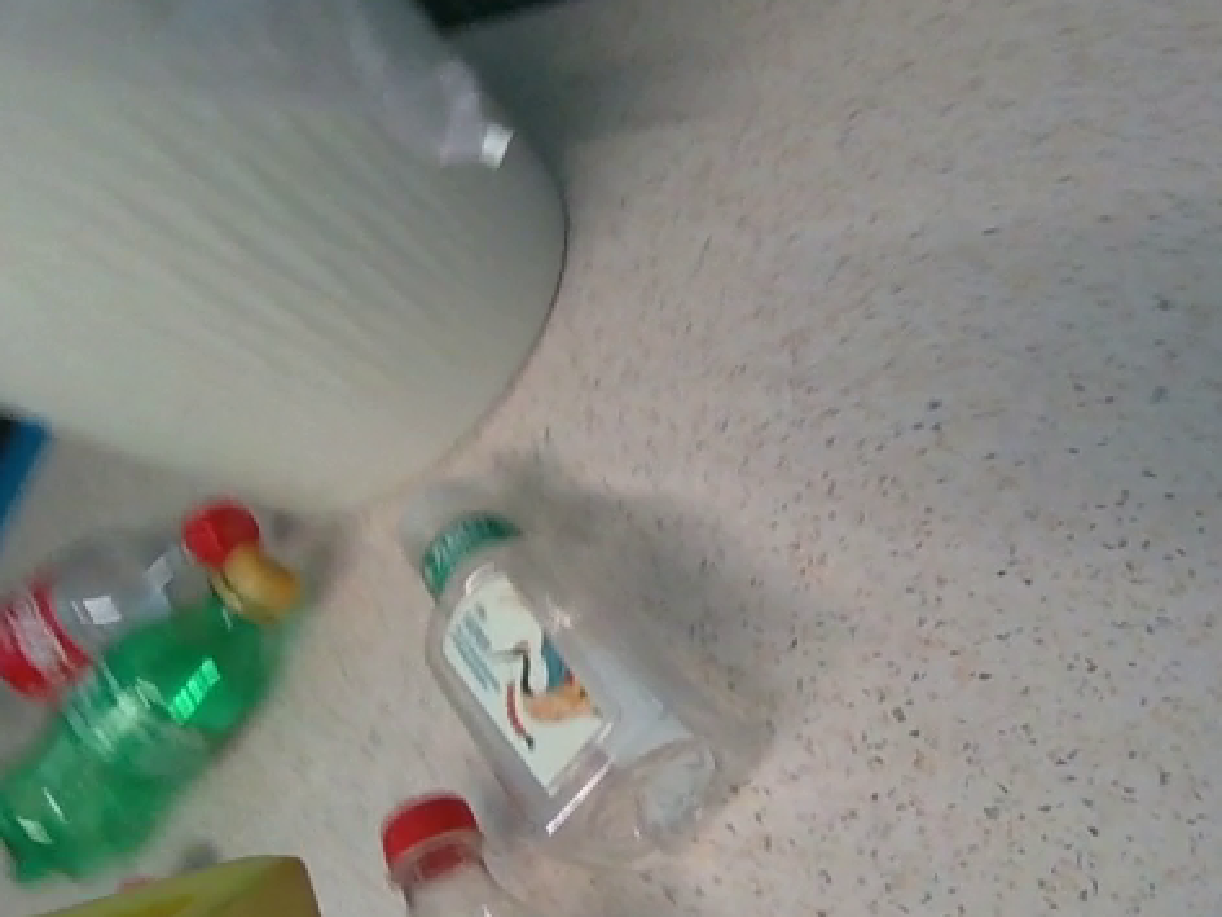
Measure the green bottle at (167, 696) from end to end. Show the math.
Real span ~ 16.5 cm
Opposite edges: (16, 876), (279, 563)
Apparent span = sqrt((279 - 16)**2 + (876 - 563)**2) = 409 px
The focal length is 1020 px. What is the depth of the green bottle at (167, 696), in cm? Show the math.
Depth = focal length * real span / apparent span = 1020 * 16.5 / 409 = 41.1 cm
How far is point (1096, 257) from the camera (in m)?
0.33
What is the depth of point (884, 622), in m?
0.32
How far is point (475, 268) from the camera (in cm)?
41.0
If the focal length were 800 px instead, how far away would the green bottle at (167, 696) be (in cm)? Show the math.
Depth = focal length * real span / apparent span = 800 * 16.5 / 409 = 32.3 cm
